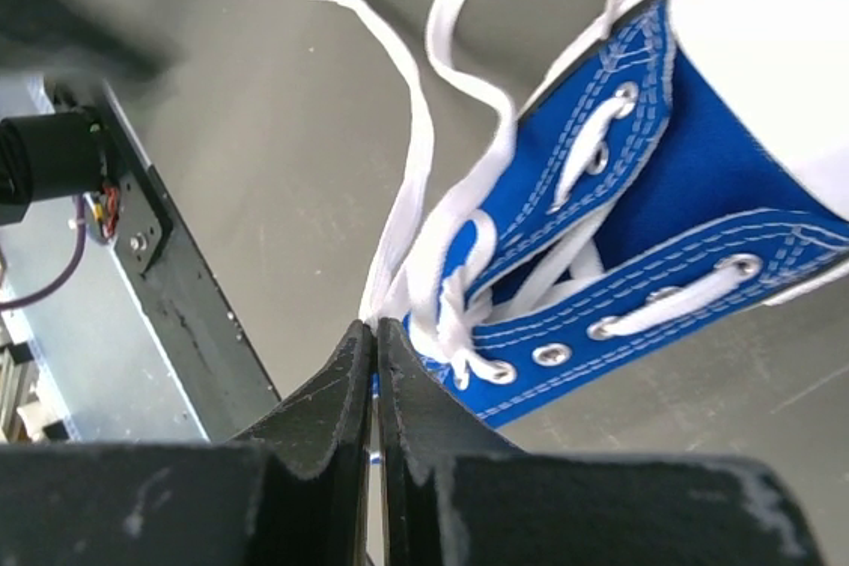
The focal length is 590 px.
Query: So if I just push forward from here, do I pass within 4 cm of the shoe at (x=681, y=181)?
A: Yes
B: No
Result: B
